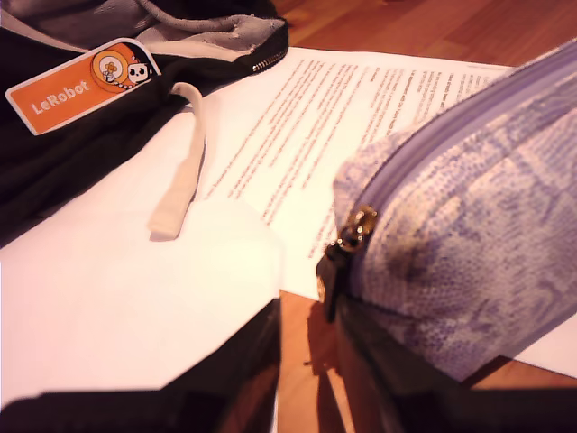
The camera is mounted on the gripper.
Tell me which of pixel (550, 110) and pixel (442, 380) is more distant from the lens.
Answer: pixel (550, 110)
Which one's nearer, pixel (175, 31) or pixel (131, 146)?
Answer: pixel (131, 146)
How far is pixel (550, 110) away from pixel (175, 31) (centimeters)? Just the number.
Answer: 29.6
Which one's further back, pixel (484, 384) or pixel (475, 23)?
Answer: pixel (475, 23)
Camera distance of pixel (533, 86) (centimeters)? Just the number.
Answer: 12.4
